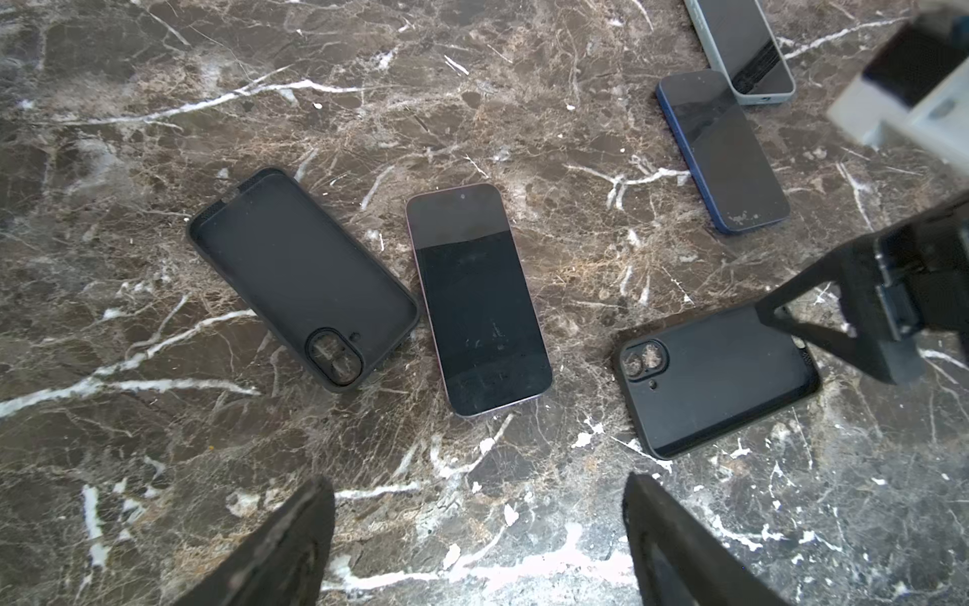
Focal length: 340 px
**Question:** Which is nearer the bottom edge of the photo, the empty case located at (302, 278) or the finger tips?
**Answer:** the finger tips

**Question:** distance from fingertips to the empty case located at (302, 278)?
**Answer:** 18.5 centimeters

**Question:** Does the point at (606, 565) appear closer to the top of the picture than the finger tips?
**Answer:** no

